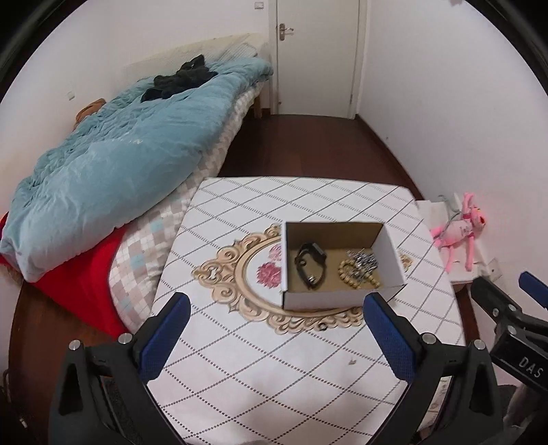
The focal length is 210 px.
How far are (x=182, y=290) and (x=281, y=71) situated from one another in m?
2.142

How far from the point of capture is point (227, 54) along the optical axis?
1345 mm

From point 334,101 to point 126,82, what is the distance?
2.309 m

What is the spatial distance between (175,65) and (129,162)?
1928 mm

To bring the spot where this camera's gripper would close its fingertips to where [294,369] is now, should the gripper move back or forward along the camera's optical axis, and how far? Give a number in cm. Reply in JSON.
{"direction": "forward", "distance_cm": 11.6}

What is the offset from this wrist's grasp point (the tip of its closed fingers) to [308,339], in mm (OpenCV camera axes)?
(48, 121, 145)

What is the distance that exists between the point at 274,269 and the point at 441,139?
1138mm

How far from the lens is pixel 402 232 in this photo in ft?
1.319

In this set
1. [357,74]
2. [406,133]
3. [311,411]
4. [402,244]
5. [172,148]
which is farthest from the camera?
[357,74]

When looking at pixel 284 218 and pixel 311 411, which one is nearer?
pixel 311 411

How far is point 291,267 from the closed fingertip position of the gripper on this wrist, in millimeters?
223

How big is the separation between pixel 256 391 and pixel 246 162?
1.353m

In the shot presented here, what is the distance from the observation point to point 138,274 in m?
0.322

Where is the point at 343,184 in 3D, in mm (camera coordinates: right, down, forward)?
(171, -121, 501)

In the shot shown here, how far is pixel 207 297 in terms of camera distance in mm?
317

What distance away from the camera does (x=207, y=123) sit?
20.54 inches

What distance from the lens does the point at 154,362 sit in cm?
6.3

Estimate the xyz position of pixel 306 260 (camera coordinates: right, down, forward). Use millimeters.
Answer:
(53, 49, 360)

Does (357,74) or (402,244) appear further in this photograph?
(357,74)

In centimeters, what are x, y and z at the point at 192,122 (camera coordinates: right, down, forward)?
(-22.6, -29.7, 48.0)

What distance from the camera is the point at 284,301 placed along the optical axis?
0.277m

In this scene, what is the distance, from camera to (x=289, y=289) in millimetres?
325

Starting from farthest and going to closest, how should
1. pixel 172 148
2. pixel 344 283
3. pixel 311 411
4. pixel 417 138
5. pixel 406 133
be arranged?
pixel 406 133
pixel 417 138
pixel 172 148
pixel 344 283
pixel 311 411

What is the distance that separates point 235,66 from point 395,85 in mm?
1192

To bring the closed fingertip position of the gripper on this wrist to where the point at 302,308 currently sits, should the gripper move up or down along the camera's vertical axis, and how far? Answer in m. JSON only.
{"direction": "down", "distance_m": 0.079}

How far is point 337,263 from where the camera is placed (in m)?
0.356
